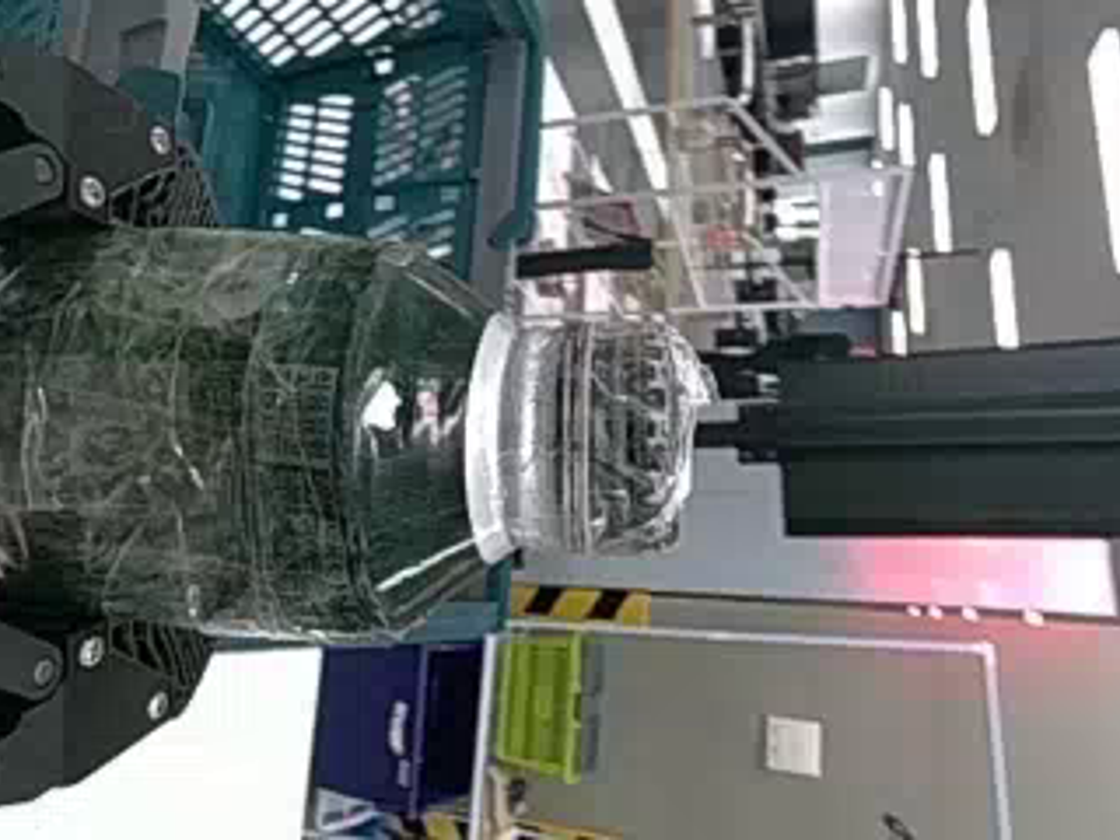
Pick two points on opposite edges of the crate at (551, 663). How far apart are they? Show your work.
True size ~ 33.1 cm
Opposite edges: (544, 776), (555, 633)
Size in the image = sqrt((555 - 544)**2 + (776 - 633)**2) = 143 px
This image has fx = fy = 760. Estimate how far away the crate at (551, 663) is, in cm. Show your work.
Depth = focal length * true size / size in the image = 760 * 33.1 / 143 = 175.9 cm
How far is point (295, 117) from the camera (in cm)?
62.9
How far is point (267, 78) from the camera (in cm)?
62.6
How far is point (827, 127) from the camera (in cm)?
842.6
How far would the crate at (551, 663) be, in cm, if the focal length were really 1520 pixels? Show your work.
Depth = focal length * true size / size in the image = 1520 * 33.1 / 143 = 351.8 cm
